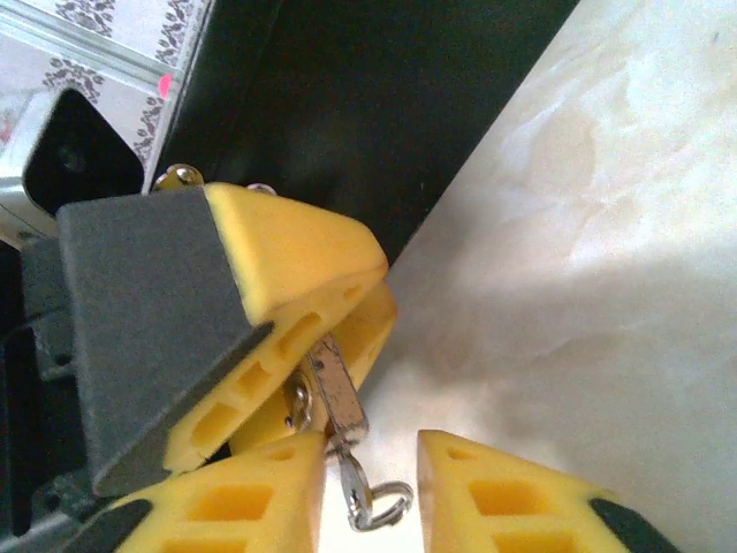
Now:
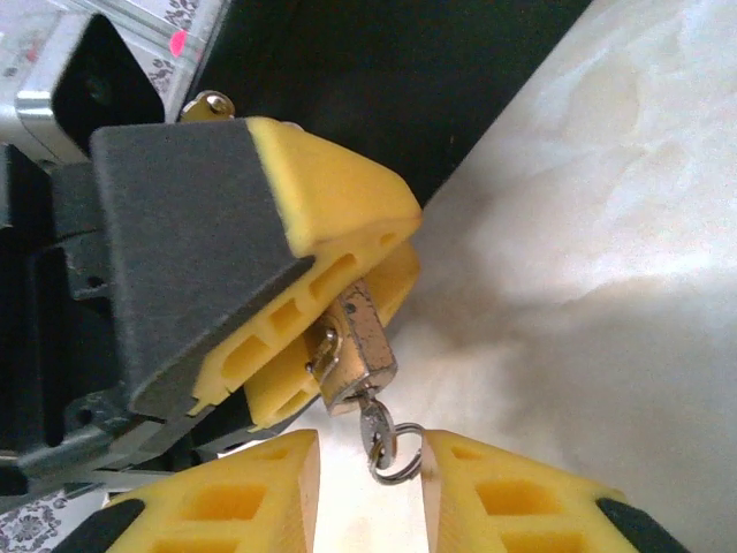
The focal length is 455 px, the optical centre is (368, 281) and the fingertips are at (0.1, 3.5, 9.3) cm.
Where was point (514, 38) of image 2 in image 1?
[477, 82]
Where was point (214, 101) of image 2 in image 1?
[183, 173]
